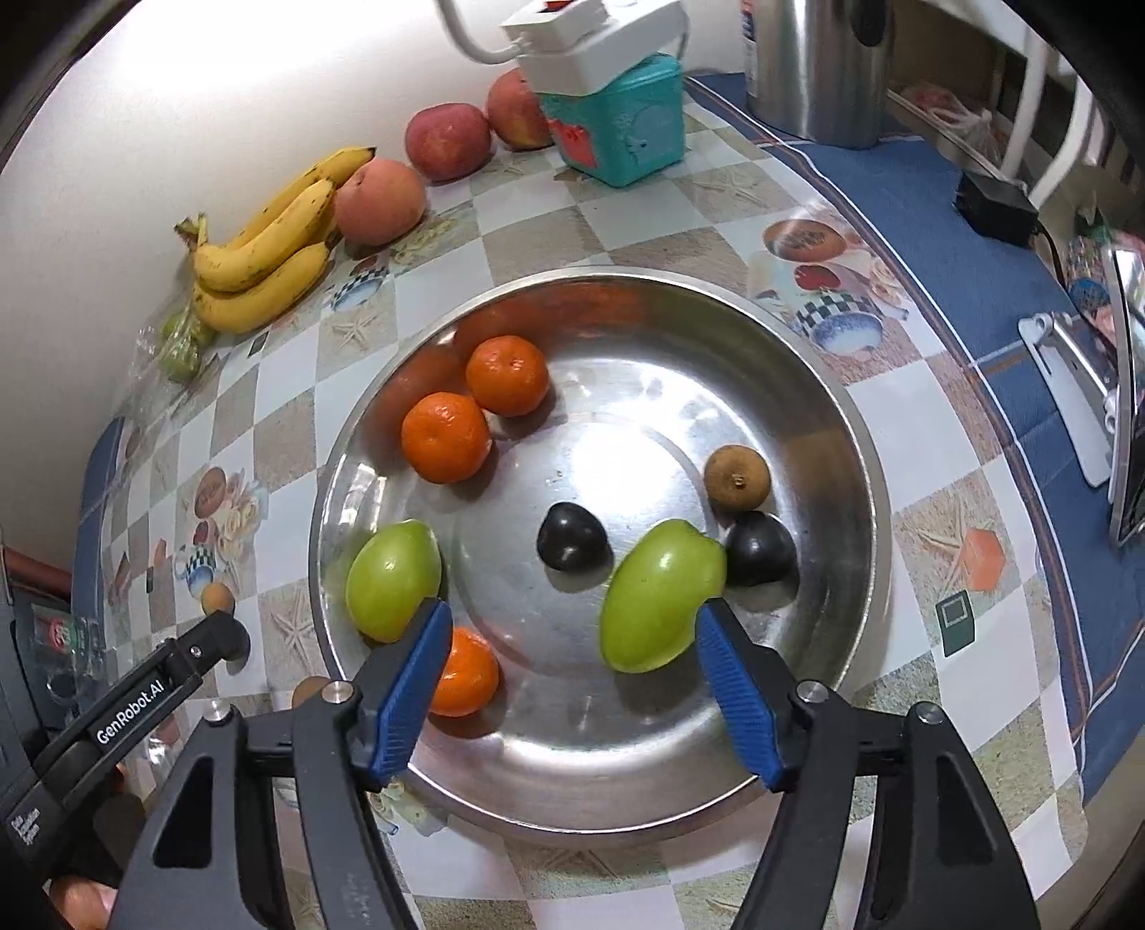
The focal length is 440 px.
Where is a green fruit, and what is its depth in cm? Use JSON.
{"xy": [673, 569], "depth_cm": 12.8}
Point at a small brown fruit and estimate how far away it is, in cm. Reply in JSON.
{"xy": [737, 476], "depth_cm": 14.7}
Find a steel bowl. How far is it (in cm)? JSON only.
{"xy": [665, 369], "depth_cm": 18.6}
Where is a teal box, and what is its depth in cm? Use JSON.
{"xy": [617, 134], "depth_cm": 19.4}
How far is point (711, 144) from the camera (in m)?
0.236
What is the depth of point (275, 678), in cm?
19.4
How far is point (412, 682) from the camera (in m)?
0.075
